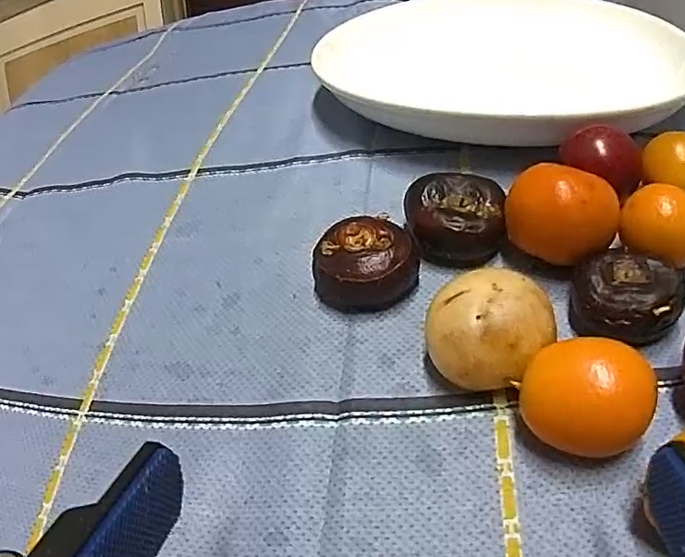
Need depth of the spot at (422, 264) from the camera. -> 23.4 cm.
How much distance separates the camera from the spot at (400, 509)? -> 15.6 cm.
what is distance of the spot at (203, 84) to the camera -> 44.9 cm.
